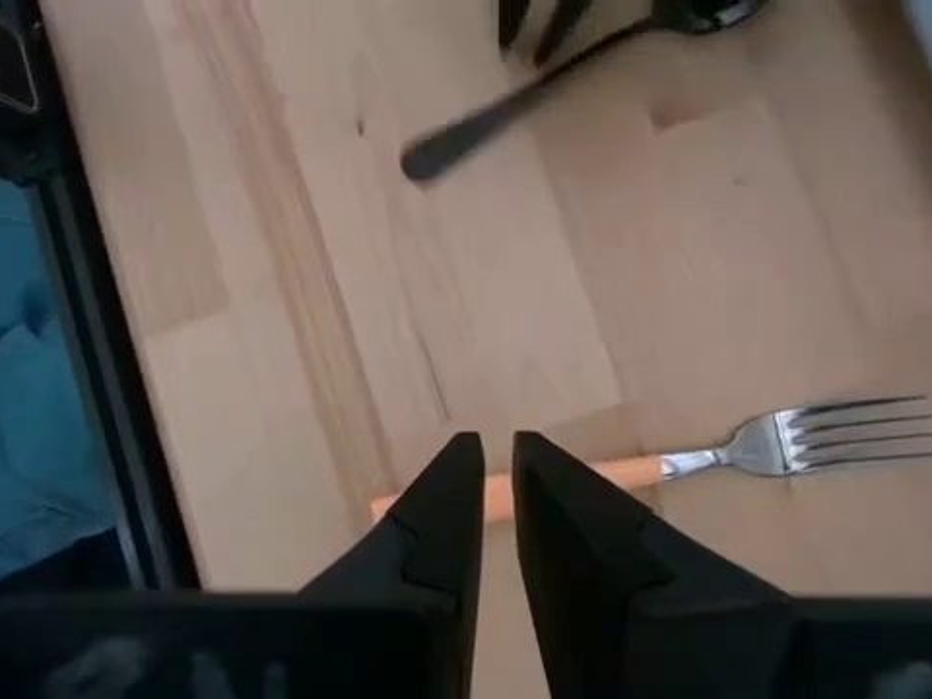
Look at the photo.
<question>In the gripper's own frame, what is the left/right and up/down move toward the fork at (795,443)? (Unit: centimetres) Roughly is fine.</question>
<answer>right: 12 centimetres, down: 6 centimetres</answer>
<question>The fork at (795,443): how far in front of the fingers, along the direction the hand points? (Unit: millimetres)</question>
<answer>~110 millimetres</answer>
